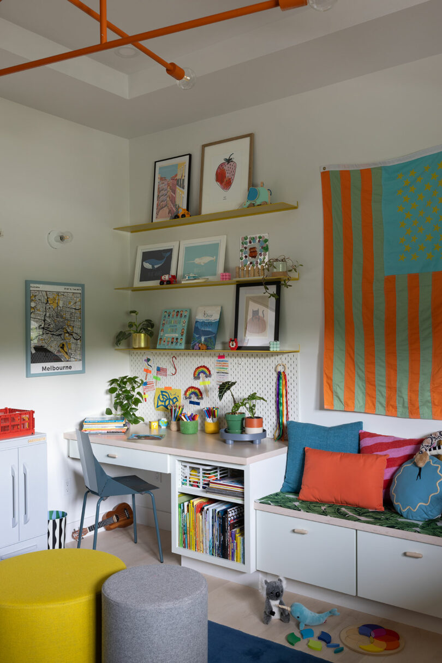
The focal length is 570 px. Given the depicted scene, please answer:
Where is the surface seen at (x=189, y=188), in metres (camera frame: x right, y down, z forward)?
(-0.22, -0.99, 3.99)

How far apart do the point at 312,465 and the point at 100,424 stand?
1484 mm

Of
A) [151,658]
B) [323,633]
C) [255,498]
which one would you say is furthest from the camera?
[255,498]

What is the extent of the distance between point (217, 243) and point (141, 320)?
36.2 inches

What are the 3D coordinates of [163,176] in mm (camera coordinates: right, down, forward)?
(-409, -1109, 4121)

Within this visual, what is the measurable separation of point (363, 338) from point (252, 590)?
4.83 ft

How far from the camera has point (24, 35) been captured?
301cm

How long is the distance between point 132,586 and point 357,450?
5.10 feet

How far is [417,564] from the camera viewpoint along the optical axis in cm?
253

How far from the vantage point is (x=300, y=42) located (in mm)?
2852

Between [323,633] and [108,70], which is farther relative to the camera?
[108,70]

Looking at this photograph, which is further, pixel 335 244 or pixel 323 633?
pixel 335 244

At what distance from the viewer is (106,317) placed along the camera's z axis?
165 inches

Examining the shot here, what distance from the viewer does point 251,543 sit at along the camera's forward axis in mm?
2984

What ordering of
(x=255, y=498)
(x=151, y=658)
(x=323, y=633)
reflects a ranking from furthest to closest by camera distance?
(x=255, y=498), (x=323, y=633), (x=151, y=658)

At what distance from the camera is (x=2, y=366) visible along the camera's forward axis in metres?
3.53

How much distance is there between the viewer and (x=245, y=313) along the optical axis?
144 inches

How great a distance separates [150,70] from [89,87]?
1.24 ft

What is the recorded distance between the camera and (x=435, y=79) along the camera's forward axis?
116 inches

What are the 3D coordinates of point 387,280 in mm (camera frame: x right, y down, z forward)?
(895, -272, 3098)

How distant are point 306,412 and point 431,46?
6.74 feet

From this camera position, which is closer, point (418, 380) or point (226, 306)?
point (418, 380)

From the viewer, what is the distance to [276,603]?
2.69 metres
